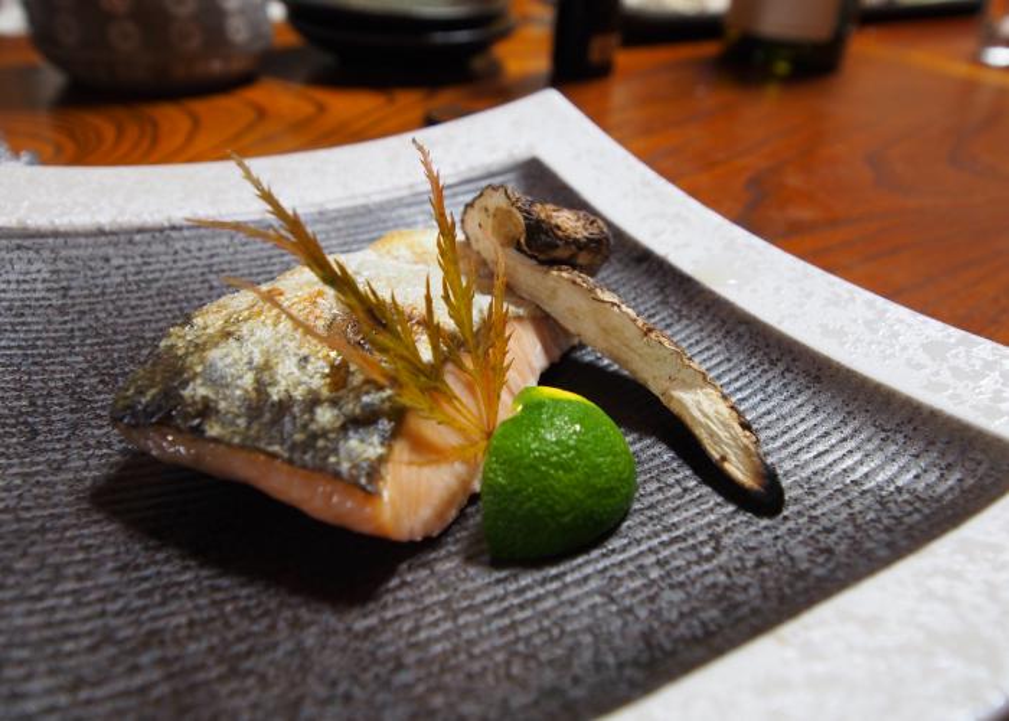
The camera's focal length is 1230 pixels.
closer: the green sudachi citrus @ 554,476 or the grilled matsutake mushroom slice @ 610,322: green sudachi citrus
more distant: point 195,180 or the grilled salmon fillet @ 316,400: point 195,180
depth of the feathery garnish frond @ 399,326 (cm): 23.7
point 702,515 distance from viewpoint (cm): 23.8
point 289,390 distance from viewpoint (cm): 23.4
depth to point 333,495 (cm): 22.5
